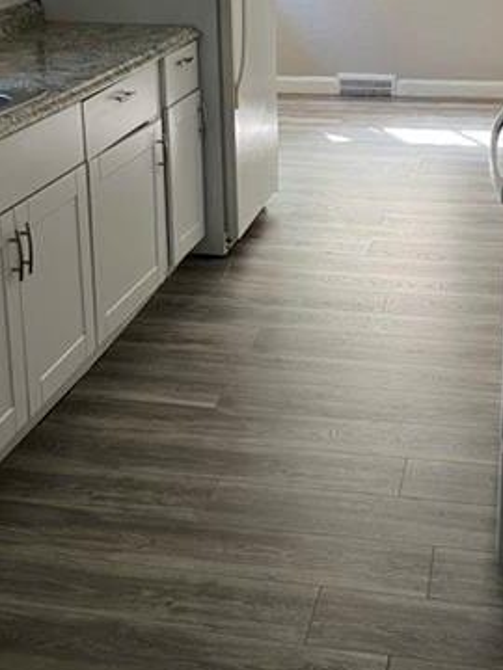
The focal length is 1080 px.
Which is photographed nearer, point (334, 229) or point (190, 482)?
point (190, 482)

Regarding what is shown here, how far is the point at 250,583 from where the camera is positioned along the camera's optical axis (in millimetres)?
2376

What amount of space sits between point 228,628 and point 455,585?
0.50 m

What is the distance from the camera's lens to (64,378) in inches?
120

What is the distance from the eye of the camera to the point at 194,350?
350 centimetres

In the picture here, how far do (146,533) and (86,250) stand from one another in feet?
3.03

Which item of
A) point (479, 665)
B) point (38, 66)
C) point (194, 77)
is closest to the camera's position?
point (479, 665)

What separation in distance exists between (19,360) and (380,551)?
101 cm

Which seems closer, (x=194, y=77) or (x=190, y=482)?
(x=190, y=482)

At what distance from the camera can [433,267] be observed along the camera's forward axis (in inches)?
165

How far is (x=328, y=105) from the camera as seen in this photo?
23.5 feet

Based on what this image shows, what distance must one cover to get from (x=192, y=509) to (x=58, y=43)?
5.76ft

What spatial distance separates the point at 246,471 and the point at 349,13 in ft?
17.3

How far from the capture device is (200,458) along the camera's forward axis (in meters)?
2.86

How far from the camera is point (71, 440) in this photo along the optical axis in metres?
2.96

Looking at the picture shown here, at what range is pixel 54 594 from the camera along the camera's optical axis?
92.7 inches

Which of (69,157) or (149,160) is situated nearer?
(69,157)

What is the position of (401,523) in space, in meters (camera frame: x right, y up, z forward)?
(0.35, -0.44, 2.57)

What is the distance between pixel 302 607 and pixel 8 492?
85 centimetres

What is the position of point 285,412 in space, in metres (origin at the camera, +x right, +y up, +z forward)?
(0.10, -0.22, 3.10)

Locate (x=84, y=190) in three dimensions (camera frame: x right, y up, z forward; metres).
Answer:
(-0.48, 0.41, 3.06)

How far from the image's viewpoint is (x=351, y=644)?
218cm

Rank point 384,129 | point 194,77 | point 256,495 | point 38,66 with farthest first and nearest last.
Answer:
point 384,129 > point 194,77 > point 38,66 > point 256,495
